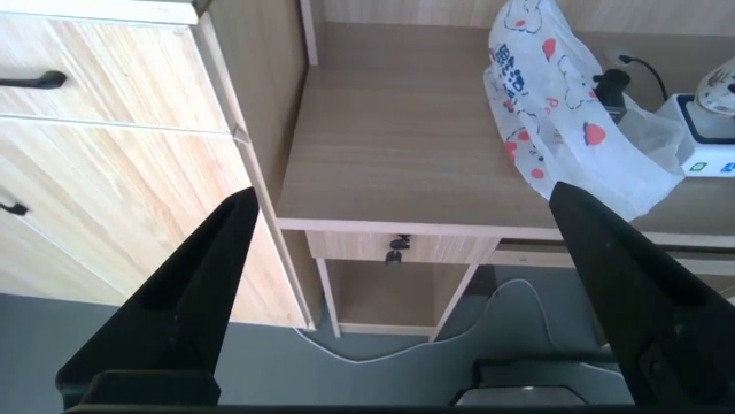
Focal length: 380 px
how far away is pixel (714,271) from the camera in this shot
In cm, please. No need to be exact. 61 cm
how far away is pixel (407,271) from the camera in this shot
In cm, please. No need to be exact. 112 cm
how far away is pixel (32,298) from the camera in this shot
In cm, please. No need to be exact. 123 cm
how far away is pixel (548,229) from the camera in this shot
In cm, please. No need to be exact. 50 cm
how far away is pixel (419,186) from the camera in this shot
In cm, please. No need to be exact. 53 cm
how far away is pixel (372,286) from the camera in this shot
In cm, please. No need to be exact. 108 cm
